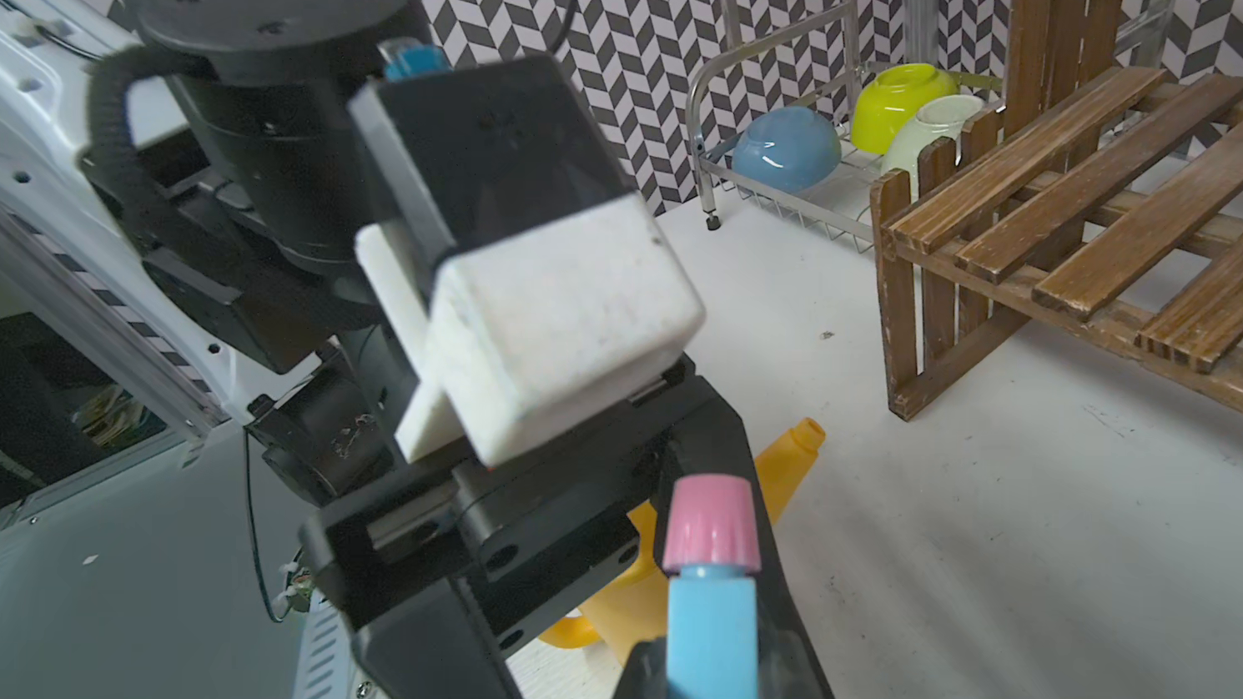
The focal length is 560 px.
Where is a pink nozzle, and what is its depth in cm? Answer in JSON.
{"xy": [712, 523], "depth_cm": 9.5}
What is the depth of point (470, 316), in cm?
6.6
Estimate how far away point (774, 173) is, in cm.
56.3
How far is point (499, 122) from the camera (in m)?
0.08
